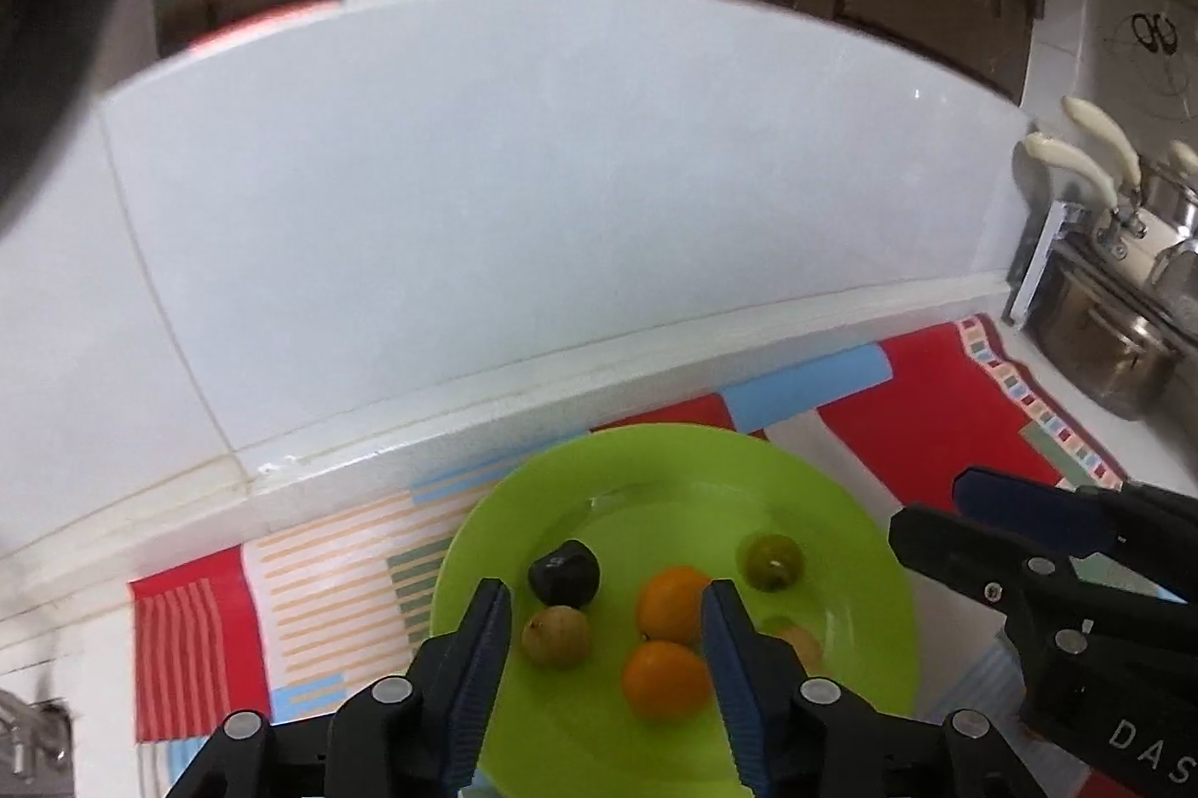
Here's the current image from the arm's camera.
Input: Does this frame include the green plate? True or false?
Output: true
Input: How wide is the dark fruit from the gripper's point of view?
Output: 1.2 in
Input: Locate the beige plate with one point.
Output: no beige plate in this image
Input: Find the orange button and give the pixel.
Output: orange button not visible
